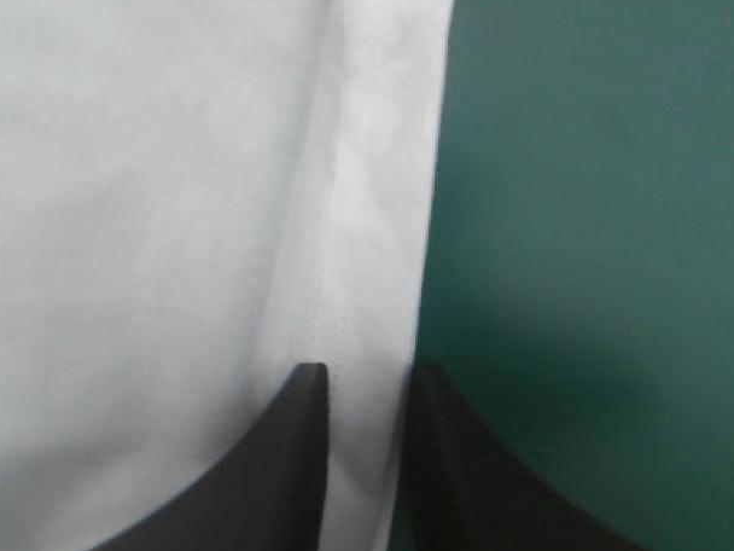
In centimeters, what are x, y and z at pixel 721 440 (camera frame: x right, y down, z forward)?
(6.9, 3.2, 12.0)

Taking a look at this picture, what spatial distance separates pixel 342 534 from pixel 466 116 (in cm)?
8.7

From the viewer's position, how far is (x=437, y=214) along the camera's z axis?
0.117 metres

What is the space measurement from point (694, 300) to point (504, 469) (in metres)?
0.060

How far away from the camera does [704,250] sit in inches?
4.55

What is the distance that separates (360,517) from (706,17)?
117 mm

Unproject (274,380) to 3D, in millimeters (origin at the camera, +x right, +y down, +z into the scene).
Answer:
(-19, 21, 121)

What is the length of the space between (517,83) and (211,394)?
86 millimetres

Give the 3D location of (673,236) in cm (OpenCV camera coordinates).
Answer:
(5.9, -0.8, 11.5)

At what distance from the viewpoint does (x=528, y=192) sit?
11.6cm

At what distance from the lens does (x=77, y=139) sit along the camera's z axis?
0.112 m

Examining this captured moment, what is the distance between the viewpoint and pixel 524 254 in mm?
117

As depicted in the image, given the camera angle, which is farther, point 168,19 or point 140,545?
point 168,19

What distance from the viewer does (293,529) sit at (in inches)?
3.06

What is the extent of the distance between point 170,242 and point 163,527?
7.2 cm

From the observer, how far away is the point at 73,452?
0.119 m

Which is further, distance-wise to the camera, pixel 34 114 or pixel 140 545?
pixel 34 114

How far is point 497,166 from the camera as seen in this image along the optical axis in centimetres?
11.5

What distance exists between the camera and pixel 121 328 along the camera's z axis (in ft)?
0.415

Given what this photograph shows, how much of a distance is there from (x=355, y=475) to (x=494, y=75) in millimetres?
83
